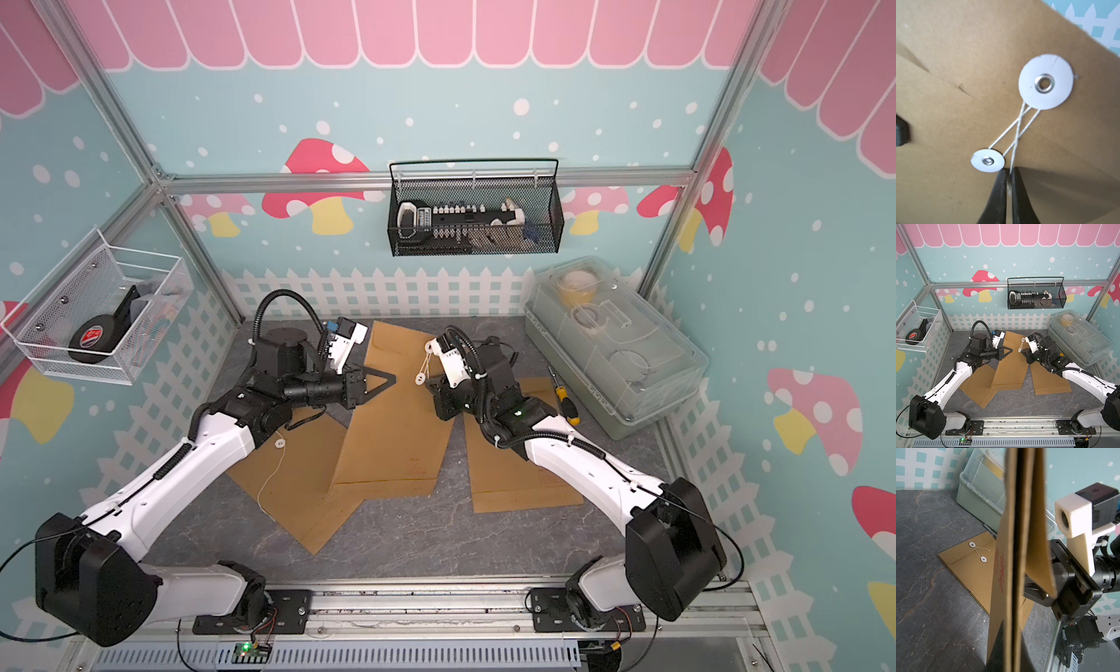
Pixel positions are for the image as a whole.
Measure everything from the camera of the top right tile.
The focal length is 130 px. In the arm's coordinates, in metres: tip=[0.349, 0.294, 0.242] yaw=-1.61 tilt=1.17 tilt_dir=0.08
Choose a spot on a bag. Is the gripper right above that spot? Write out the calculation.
Bag: pixel (948, 116)
Going straight down, the gripper lands at: (1009, 179)
Error right in the picture ≈ -0.024 m
Error up in the picture ≈ 0.022 m
Picture right, in the arm's axes = (cos(yaw), sin(yaw)) = (cos(-1.61), sin(-1.61)) = (-0.039, -0.999)
Picture up, in the arm's axes = (-sin(yaw), cos(yaw)) = (0.999, -0.039)
Move = error right · picture right + error up · picture up = -0.024 · (-0.039, -0.999) + 0.022 · (0.999, -0.039) = (0.023, 0.023) m
Target = tip + move = (0.349, 0.294) + (0.023, 0.023) = (0.372, 0.317) m
Distance to move = √(0.023² + 0.023²) = 0.033 m
Lined up (within 0.02 m)? 0.033 ≥ 0.02, so no
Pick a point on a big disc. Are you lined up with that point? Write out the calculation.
Big disc: pixel (1046, 81)
Going straight down, the gripper lands at: (1009, 179)
Error right in the picture ≈ 0.033 m
Error up in the picture ≈ 0.025 m
Picture right, in the arm's axes = (cos(yaw), sin(yaw)) = (cos(-1.61), sin(-1.61)) = (-0.039, -0.999)
Picture up, in the arm's axes = (-sin(yaw), cos(yaw)) = (0.999, -0.039)
Move = error right · picture right + error up · picture up = 0.033 · (-0.039, -0.999) + 0.025 · (0.999, -0.039) = (0.024, -0.034) m
Target = tip + move = (0.349, 0.294) + (0.024, -0.034) = (0.373, 0.260) m
Distance to move = √(0.024² + (-0.034)²) = 0.042 m
Lined up (within 0.02 m)? 0.042 ≥ 0.02, so no
